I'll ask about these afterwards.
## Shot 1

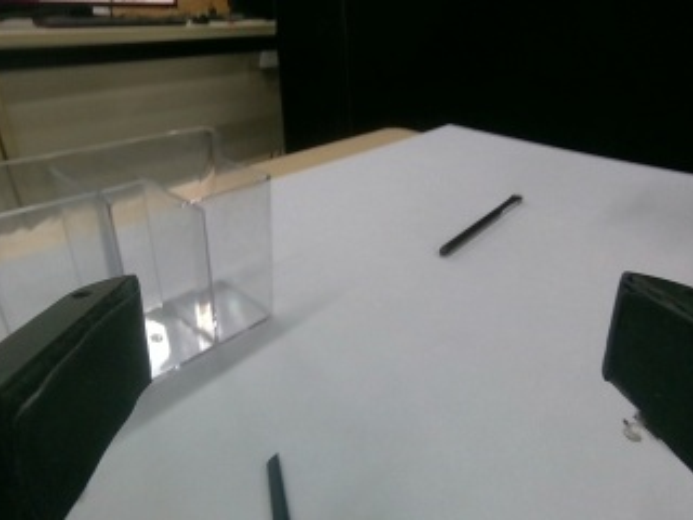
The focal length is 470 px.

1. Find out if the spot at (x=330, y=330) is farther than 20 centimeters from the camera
Yep.
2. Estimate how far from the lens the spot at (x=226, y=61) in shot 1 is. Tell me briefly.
Maybe 164.5 centimeters.
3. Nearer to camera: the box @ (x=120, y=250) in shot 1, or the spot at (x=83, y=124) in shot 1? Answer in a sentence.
That would be the box @ (x=120, y=250) in shot 1.
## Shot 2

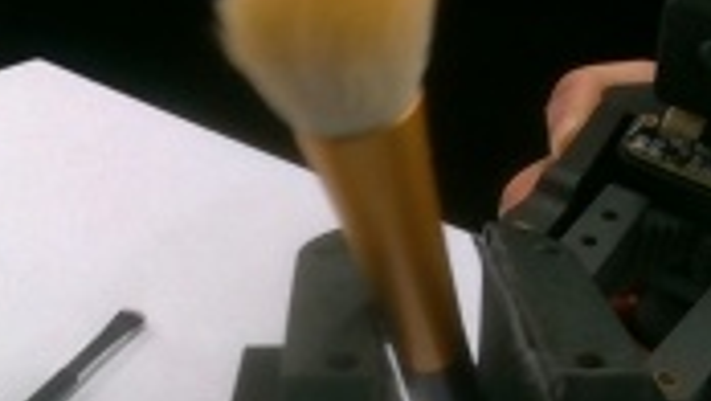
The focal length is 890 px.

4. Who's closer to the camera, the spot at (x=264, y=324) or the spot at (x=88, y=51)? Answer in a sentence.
That's the spot at (x=264, y=324).
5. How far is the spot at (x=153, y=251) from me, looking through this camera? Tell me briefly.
41.5 centimeters.
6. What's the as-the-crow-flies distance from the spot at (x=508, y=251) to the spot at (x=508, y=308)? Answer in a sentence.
It comes to 1.5 centimeters.
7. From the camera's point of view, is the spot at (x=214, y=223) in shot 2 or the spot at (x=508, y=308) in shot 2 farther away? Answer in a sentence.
The spot at (x=214, y=223) in shot 2 sits farther back.
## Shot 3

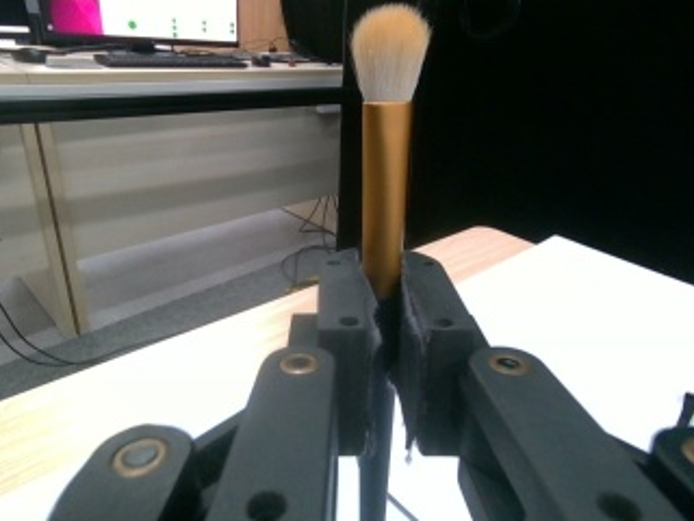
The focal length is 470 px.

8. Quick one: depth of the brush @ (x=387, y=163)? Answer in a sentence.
That's 8.9 centimeters.
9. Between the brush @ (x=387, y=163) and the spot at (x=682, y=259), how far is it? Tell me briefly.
Roughly 125.4 centimeters in a straight line.
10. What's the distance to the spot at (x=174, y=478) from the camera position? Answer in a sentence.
Its depth is about 5.1 centimeters.
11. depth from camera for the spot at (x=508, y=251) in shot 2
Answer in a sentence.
That's 10.5 centimeters.
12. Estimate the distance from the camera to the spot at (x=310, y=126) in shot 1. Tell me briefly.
Depth: 151.6 centimeters.
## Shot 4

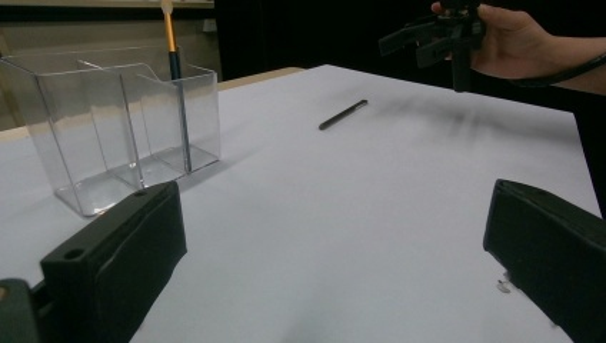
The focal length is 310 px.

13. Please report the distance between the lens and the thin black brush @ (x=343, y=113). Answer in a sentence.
The thin black brush @ (x=343, y=113) sits about 44.3 centimeters away.
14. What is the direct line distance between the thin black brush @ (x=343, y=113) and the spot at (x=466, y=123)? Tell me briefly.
Best guess: 18.5 centimeters.
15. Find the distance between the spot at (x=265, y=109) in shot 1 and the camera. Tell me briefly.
Somewhere near 186.3 centimeters.
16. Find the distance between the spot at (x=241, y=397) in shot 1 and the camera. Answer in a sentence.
That's 22.0 centimeters.
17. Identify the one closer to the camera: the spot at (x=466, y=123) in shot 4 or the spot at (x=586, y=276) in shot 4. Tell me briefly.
Should be the spot at (x=586, y=276) in shot 4.
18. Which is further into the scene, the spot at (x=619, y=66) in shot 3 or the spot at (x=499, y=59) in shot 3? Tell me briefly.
The spot at (x=499, y=59) in shot 3.
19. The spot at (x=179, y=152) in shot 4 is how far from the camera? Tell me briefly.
About 26.1 centimeters.
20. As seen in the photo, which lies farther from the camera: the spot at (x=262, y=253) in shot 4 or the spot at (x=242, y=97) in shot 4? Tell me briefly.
Probably the spot at (x=242, y=97) in shot 4.
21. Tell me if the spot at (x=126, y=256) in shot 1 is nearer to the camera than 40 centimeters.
Yep.
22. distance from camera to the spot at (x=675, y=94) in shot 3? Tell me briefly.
101.5 centimeters, roughly.
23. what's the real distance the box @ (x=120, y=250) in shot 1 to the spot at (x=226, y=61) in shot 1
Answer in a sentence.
They're about 165.5 centimeters apart.
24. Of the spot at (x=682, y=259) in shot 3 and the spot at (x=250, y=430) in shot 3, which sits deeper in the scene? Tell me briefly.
The spot at (x=682, y=259) in shot 3.
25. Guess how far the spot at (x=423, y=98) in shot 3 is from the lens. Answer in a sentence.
Its depth is about 136.5 centimeters.
